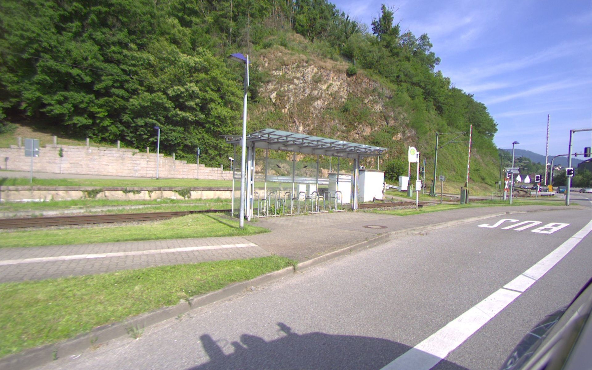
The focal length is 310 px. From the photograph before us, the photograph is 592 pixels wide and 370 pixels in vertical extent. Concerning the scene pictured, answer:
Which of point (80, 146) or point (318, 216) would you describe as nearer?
point (318, 216)

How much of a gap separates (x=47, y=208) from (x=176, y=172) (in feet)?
77.2

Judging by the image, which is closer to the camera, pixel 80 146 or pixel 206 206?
pixel 206 206

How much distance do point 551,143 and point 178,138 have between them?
51.1 metres

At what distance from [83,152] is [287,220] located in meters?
33.0

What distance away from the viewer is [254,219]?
34.5 ft

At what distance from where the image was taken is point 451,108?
248 ft

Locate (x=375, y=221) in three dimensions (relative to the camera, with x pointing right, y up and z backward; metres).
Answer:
(2.97, -1.38, -10.91)

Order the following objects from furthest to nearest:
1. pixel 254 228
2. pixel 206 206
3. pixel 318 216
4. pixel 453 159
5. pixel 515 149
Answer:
pixel 453 159 > pixel 515 149 > pixel 206 206 > pixel 318 216 > pixel 254 228

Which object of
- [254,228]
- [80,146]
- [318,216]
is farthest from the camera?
[80,146]

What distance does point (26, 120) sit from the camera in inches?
1617

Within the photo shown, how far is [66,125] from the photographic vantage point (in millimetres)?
40607

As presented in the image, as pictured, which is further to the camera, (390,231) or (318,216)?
(318,216)

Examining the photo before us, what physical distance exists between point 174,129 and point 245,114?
33.4m

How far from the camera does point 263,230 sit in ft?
27.5

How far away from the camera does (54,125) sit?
133 feet

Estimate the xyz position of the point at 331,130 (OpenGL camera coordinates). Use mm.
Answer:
(7392, 9178, -56987)

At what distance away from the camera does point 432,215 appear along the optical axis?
1302 centimetres

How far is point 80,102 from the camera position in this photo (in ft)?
115

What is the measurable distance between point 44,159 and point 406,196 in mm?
38943

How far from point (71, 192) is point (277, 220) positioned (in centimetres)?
1370

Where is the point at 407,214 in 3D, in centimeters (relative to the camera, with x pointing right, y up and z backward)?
(508, -141, -1345)

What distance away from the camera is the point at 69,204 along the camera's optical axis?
16441mm
